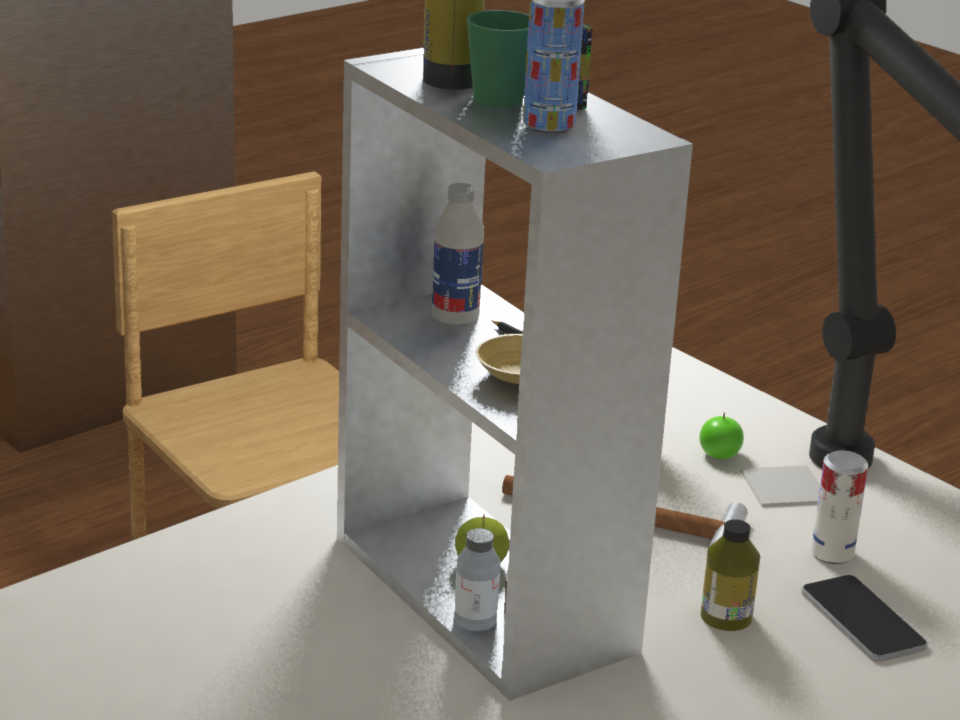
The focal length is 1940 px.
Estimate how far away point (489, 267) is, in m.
5.448
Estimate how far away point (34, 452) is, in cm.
439.6
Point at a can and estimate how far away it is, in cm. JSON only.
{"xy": [839, 507], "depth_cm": 234.0}
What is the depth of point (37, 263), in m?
4.232
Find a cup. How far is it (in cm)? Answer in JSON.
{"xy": [498, 56], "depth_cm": 196.2}
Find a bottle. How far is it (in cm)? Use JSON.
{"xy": [730, 579], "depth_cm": 220.8}
